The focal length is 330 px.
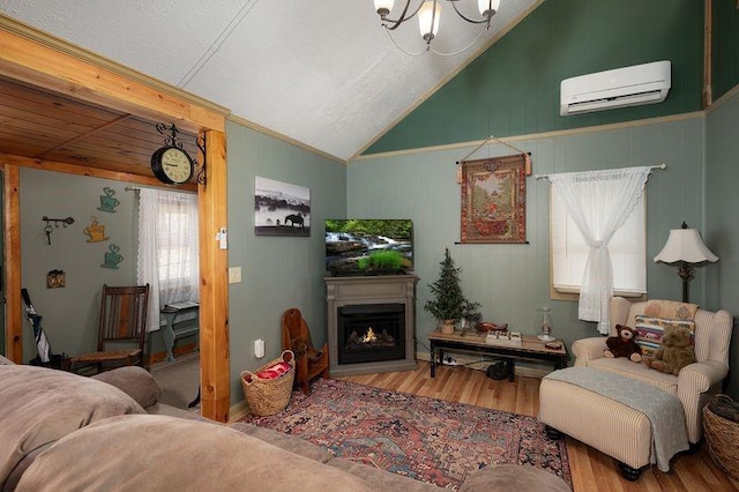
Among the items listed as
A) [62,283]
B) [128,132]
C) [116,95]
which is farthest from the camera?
[62,283]

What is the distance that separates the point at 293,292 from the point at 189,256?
78.0 inches

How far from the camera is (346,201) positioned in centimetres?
438

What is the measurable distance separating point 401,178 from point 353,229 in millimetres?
966

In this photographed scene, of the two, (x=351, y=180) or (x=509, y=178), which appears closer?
(x=509, y=178)

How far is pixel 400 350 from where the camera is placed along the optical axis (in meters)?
3.70

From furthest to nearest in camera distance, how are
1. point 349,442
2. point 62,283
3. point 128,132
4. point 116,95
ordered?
point 62,283, point 128,132, point 349,442, point 116,95

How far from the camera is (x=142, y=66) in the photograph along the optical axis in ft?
6.55

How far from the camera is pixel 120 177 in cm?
391

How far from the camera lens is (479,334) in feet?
11.4

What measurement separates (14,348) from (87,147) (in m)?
2.06

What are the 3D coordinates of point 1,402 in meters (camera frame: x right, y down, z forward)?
(-1.04, 0.44, 0.93)

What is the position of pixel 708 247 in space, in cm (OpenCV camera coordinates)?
(287, 1, 278)

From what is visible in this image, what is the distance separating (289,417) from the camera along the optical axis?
2.66m

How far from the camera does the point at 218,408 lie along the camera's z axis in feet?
8.32

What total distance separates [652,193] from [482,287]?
5.79 ft

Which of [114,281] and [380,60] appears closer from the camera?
[380,60]

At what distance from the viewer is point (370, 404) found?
2.85 meters

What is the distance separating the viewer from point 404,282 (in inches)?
143

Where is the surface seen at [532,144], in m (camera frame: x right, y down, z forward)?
(1.71, -1.06, 3.44)

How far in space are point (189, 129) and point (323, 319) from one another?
2.43 m

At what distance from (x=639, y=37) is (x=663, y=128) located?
0.88 m

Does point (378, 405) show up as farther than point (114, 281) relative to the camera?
No
